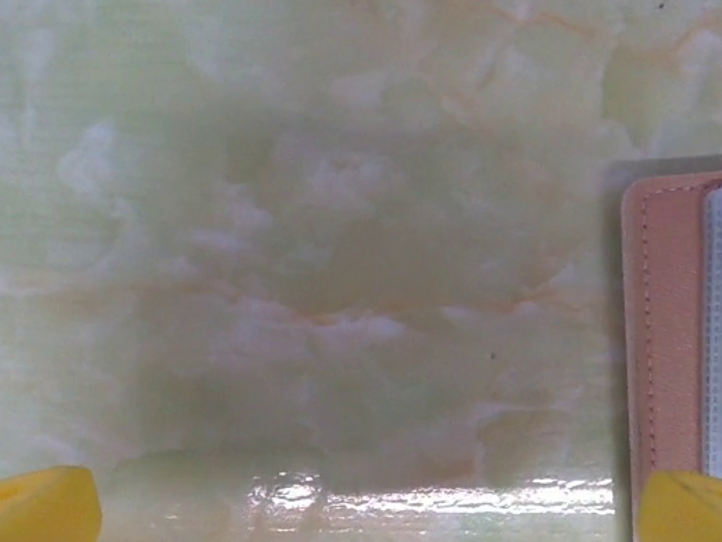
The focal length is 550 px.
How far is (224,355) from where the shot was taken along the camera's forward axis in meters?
0.113

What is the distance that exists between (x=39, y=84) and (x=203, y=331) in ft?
0.190

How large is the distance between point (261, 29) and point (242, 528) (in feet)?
0.340

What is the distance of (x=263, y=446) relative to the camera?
11.5 cm

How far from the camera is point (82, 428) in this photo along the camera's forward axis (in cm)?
11.2

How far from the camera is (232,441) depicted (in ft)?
0.374

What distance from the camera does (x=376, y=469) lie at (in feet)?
0.382

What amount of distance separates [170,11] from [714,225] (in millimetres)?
117

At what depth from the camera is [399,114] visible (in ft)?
0.366

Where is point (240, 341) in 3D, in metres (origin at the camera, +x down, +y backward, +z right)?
(0.015, -0.113, -0.025)

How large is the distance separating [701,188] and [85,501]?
13.1 cm

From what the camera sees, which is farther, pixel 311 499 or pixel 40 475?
pixel 311 499

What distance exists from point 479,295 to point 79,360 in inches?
3.31

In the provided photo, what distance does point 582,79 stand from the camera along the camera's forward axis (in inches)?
4.47

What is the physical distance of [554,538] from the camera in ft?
0.393

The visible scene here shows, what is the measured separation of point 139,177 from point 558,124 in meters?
0.086

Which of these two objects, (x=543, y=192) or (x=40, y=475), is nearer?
(x=40, y=475)

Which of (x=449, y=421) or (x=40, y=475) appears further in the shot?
(x=449, y=421)

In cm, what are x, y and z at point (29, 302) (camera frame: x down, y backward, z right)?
(0.6, -11.0, -6.7)

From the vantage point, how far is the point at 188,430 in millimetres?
113

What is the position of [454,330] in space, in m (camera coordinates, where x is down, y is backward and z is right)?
(0.013, -0.115, 0.020)
